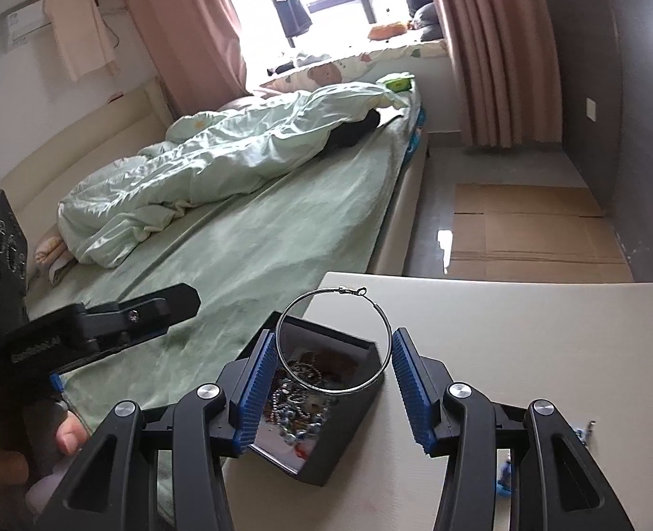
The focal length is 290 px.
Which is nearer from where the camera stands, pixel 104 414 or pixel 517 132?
pixel 104 414

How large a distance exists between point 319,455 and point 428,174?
1.445 metres

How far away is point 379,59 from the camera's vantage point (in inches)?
52.81

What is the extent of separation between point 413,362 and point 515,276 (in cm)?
88.6

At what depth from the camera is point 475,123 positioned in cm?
129.3

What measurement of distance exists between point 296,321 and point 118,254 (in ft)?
2.416

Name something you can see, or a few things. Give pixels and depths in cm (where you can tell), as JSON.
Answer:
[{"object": "dark jewelry box", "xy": [332, 415], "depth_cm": 17.5}, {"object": "large hoop earring", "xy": [333, 341]}, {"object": "bed", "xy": [237, 251], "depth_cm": 49.0}, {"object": "pale tabletop", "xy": [547, 338], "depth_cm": 21.0}]

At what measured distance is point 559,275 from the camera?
71.0cm

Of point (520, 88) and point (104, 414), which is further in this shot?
point (520, 88)

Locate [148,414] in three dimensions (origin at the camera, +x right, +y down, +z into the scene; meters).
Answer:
(-0.053, 0.044, 0.067)

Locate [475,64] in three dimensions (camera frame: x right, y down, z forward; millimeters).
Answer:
(720, -978, 1048)

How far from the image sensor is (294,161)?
0.675 meters

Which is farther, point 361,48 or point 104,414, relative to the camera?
point 361,48

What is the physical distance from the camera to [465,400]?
0.070 m

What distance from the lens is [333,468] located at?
0.193 meters

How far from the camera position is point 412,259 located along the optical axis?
3.249 feet

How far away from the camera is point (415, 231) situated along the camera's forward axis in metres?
1.096

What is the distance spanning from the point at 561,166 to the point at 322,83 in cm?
144.9
